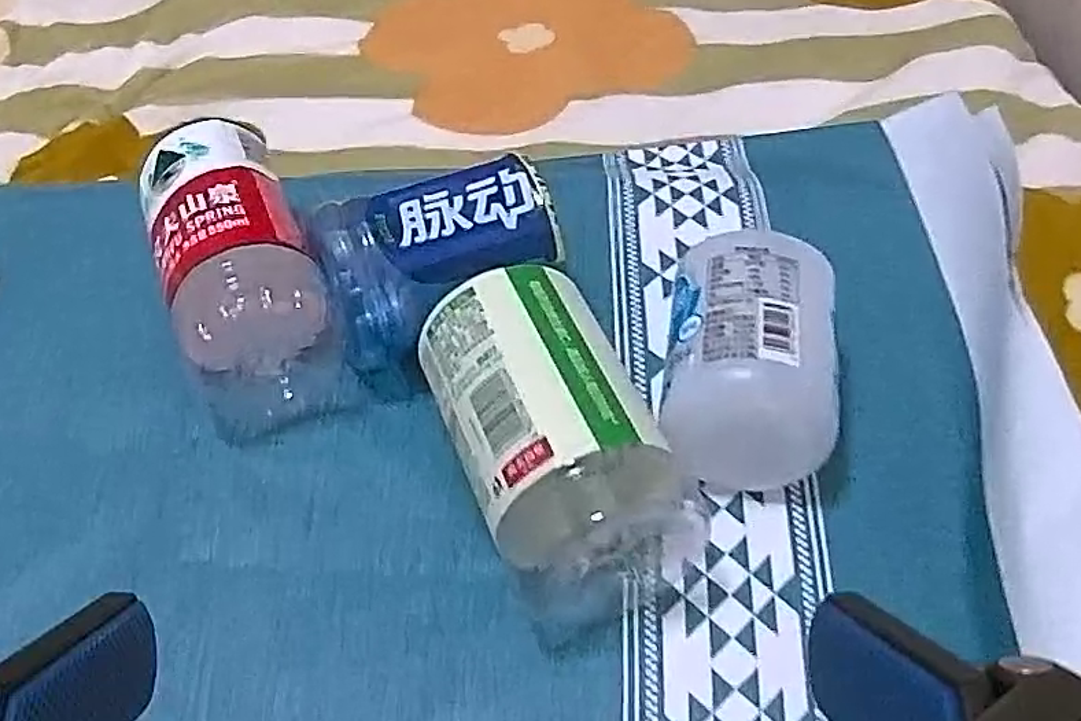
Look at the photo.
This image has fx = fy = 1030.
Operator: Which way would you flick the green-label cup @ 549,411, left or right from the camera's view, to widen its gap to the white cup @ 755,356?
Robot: left
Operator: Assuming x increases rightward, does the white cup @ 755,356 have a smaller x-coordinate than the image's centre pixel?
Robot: no
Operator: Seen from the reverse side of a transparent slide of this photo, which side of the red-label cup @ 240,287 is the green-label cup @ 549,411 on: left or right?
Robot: left
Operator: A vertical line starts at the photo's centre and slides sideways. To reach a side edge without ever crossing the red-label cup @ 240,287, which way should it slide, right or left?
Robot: right
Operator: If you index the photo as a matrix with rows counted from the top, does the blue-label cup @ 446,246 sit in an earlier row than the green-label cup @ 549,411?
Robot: yes
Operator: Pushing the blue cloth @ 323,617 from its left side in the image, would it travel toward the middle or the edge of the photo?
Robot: the middle
